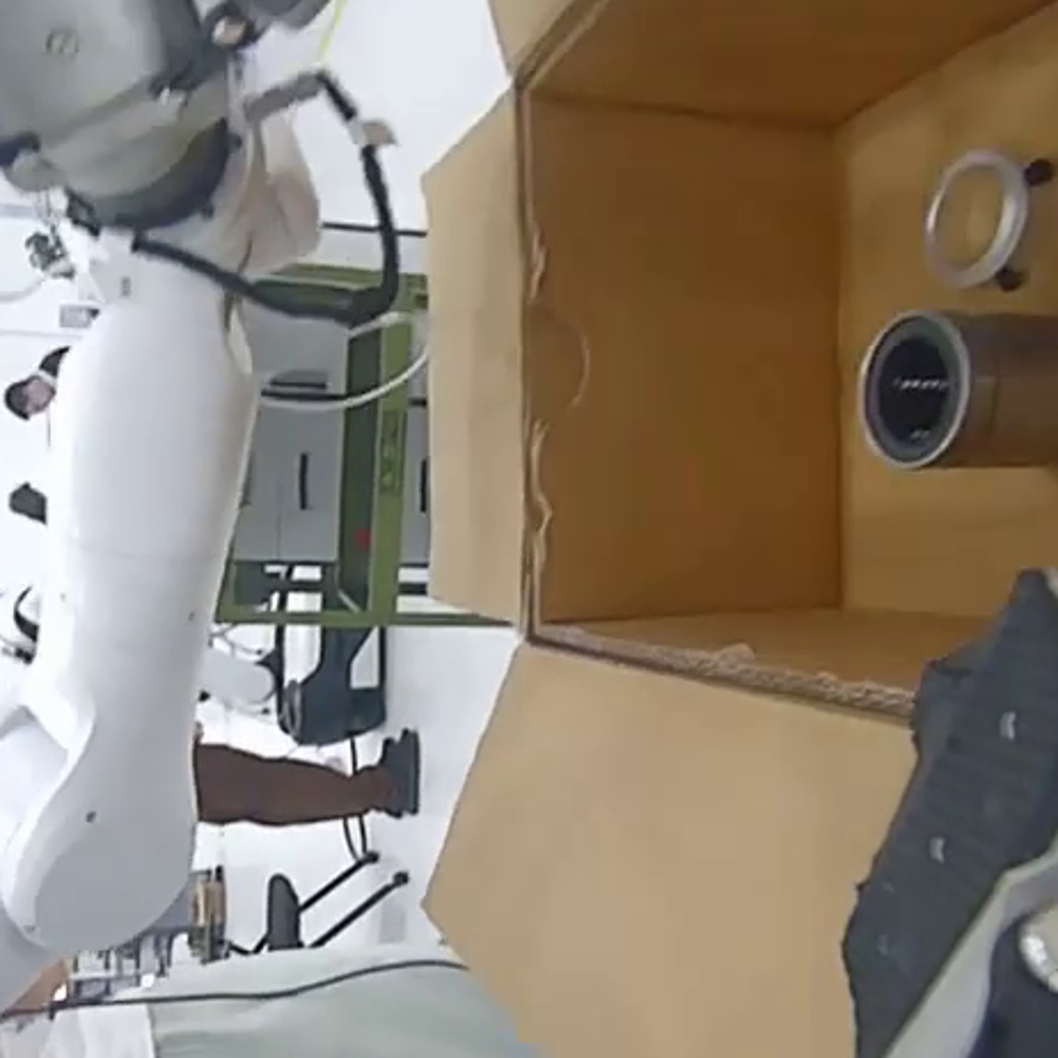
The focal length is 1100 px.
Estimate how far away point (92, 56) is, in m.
0.292
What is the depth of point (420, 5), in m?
3.148
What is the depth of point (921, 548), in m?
0.448
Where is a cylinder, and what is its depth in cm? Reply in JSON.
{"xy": [953, 390], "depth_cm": 33.9}
